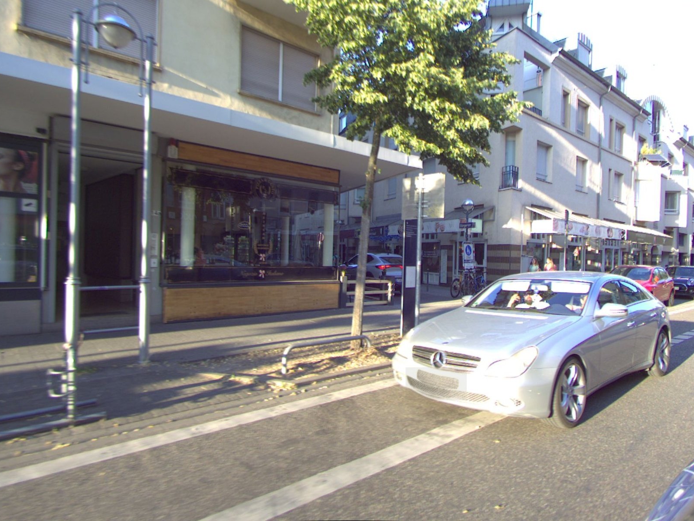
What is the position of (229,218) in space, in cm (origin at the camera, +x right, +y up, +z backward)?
(-537, 186, -1967)

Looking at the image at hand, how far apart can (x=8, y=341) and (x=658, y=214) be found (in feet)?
104

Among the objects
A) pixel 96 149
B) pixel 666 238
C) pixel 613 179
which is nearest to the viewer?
pixel 96 149

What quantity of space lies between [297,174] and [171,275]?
383 cm

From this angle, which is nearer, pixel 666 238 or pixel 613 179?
pixel 613 179

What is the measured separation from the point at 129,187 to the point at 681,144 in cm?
3818

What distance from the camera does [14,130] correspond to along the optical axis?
7218mm

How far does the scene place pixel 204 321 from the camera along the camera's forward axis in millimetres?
8924

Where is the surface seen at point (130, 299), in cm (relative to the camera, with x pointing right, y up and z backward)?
(-544, -94, -1087)

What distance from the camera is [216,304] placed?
373 inches

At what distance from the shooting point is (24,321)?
740 cm

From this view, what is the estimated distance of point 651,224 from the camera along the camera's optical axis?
28.2 m

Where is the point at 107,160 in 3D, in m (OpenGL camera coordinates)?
(-5.15, 2.07, -9.29)

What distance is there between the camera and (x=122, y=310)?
9.12 meters

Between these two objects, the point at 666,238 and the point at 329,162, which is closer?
the point at 329,162

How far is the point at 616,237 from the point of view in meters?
25.1

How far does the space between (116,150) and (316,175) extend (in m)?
4.62

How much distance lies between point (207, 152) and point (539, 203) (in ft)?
49.8

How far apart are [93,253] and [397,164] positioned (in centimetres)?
890

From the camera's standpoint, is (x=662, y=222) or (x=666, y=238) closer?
(x=666, y=238)

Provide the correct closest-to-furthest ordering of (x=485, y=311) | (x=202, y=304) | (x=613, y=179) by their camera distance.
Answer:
(x=485, y=311) → (x=202, y=304) → (x=613, y=179)

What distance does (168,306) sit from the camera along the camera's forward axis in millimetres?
8815

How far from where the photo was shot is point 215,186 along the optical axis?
9370mm
